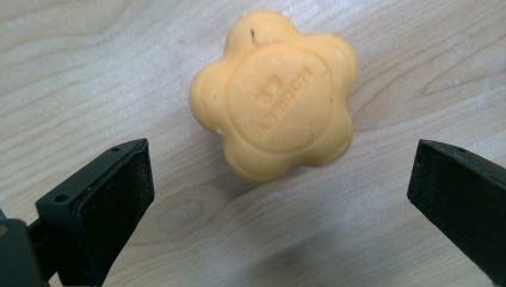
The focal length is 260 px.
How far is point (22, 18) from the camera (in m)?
0.120
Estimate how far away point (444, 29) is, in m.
0.121
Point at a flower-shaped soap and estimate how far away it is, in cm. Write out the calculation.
Pixel: (269, 93)
Opposite edges: (200, 72), (352, 131)
Size in the image = √((352 - 200)² + (131 - 72)²) = 163 px
Actual size ≈ 6.0 cm
Depth = focal length × actual size / size in the image = 260 × 6.0 / 163 = 9.6 cm
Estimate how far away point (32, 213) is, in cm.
13.1
